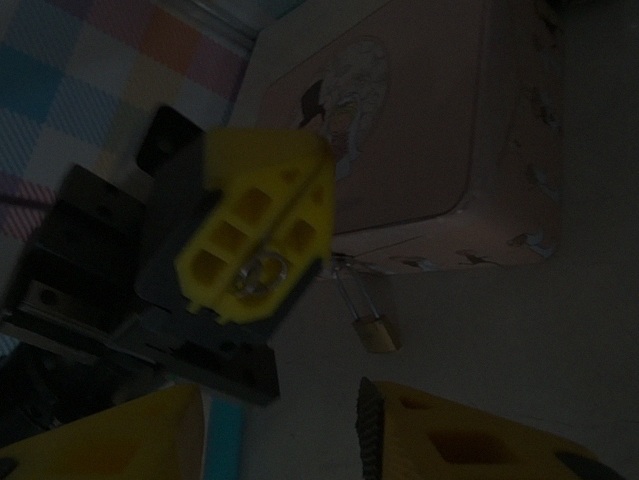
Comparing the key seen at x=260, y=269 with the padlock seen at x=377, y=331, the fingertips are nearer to the key.
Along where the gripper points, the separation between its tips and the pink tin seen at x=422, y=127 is 18.7 centimeters.
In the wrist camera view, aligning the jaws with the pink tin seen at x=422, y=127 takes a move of 7.9 centimeters to the right and 1.4 centimeters up.
